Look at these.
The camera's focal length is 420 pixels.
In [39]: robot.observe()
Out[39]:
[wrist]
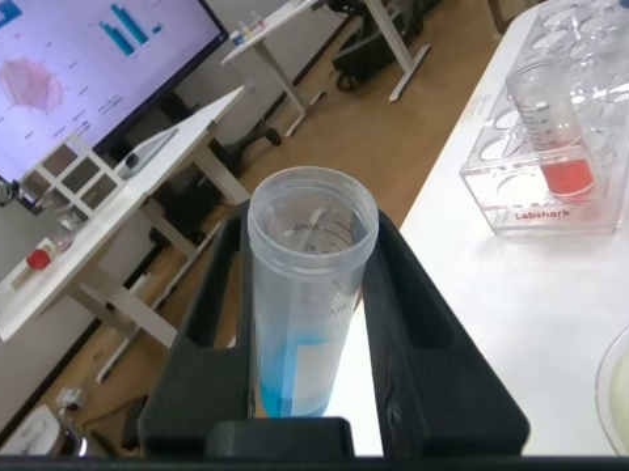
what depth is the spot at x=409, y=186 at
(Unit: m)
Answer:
about 1.8 metres
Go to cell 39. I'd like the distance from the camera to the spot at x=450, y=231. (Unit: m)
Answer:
about 0.4 metres
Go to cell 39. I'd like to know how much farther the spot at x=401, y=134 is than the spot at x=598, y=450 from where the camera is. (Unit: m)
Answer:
about 1.9 metres
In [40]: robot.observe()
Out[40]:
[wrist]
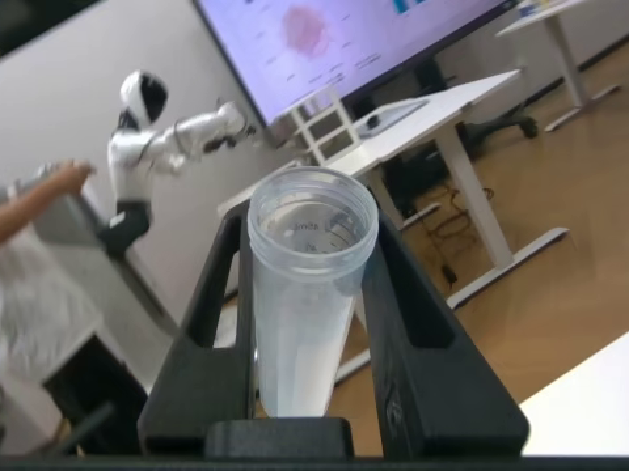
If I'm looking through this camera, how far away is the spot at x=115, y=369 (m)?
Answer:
about 1.2 metres
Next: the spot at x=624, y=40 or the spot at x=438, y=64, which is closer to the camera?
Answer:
the spot at x=438, y=64
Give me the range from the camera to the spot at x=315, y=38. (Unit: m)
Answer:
about 2.6 metres
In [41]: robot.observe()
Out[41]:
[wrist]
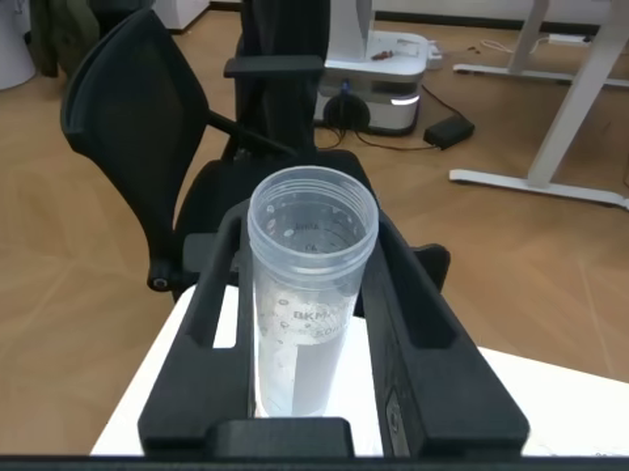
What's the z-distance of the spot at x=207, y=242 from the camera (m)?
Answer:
about 0.5 metres
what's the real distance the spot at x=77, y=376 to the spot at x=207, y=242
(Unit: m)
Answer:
about 0.8 metres
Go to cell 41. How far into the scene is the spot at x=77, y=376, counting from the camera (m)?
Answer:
about 1.1 metres
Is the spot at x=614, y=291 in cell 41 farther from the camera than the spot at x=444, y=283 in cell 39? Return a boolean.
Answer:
true
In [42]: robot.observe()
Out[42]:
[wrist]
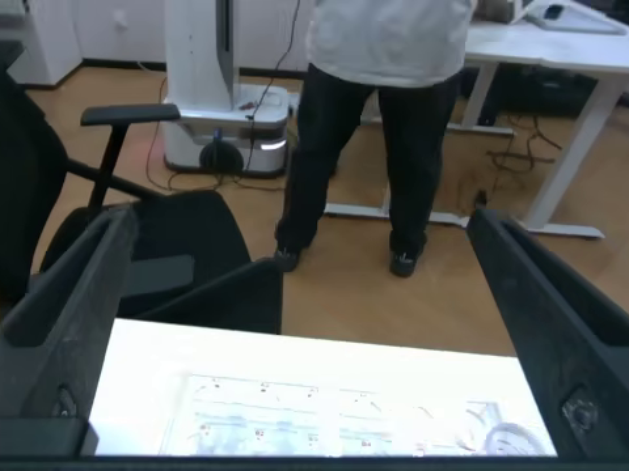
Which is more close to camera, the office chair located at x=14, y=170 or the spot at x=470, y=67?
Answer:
the office chair located at x=14, y=170
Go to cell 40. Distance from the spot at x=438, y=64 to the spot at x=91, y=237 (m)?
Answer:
about 2.5 metres
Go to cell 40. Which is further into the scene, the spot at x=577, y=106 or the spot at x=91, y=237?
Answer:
the spot at x=577, y=106
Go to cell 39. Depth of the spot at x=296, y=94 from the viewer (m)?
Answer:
about 3.1 metres
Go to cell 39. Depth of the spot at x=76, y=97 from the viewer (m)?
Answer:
about 2.4 metres
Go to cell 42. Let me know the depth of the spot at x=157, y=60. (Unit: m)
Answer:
about 3.0 metres
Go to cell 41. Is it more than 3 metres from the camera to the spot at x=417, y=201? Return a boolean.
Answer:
false
